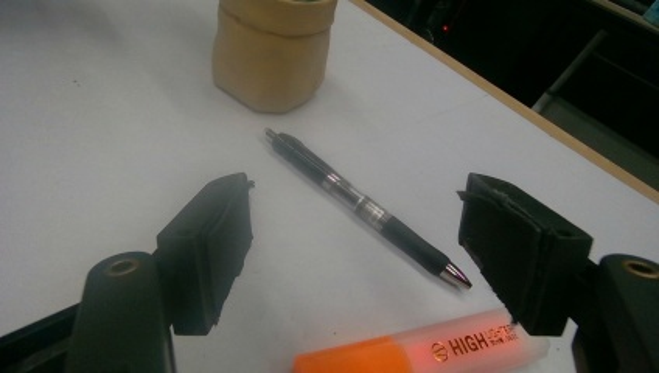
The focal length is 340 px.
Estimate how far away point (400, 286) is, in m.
0.170
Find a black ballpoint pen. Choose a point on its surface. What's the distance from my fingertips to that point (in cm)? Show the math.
Where the fingertips would meet: pixel (355, 206), depth ~ 11.2 cm
Black ballpoint pen: pixel (366, 210), depth ~ 19.1 cm
Ahead = object depth - fingertip depth = 19.1 - 11.2 = 7.9 cm
Right of the fingertips ~ 1.2 cm
Down from the fingertips ~ 0.7 cm
Straight-line distance = sqrt(ahead**2 + right**2 + down**2) = sqrt(7.9**2 + 1.2**2 + 0.7**2) = 8.0 cm
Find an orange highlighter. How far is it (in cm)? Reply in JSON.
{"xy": [412, 347], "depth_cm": 13.4}
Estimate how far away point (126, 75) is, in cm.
22.5
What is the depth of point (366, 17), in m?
0.452
